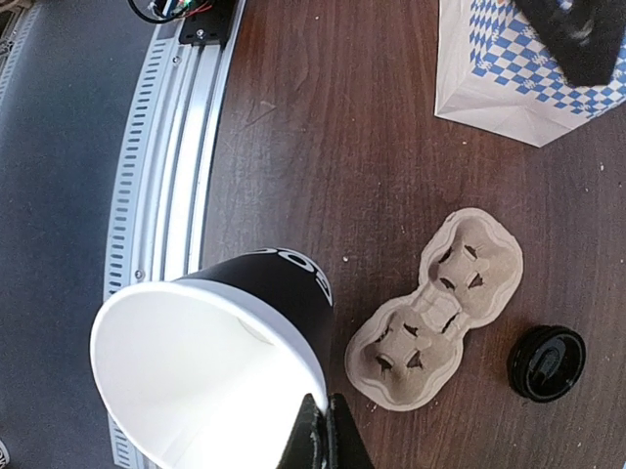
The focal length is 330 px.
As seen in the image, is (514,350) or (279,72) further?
(279,72)

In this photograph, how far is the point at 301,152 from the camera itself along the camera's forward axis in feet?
1.168

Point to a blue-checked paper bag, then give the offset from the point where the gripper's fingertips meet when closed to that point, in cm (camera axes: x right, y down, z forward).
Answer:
(528, 78), offset (18.2, -18.9, 13.6)

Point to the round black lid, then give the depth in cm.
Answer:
[546, 363], 29.7 cm

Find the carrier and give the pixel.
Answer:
(435, 313)

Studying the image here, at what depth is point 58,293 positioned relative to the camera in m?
0.343

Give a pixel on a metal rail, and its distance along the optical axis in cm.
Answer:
[166, 147], 35.8 cm

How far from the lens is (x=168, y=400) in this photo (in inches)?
4.55

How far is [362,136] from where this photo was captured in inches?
14.04

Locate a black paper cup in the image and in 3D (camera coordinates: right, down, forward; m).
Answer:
(225, 362), at (-0.045, 0.063, 0.149)

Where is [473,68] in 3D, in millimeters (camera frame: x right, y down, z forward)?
(137, -144, 246)

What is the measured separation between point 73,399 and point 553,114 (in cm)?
67.7

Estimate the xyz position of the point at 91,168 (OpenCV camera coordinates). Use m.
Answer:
(-0.294, -0.083, 0.356)

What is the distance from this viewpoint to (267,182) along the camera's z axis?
0.354m

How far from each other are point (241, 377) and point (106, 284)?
294 millimetres

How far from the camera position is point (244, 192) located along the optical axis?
353 millimetres

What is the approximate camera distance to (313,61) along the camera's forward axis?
36.6 centimetres

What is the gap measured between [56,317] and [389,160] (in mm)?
472

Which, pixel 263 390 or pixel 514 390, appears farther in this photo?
pixel 514 390

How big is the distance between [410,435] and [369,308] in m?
0.166

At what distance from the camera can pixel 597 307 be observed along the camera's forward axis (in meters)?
0.333

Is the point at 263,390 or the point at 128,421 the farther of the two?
the point at 263,390
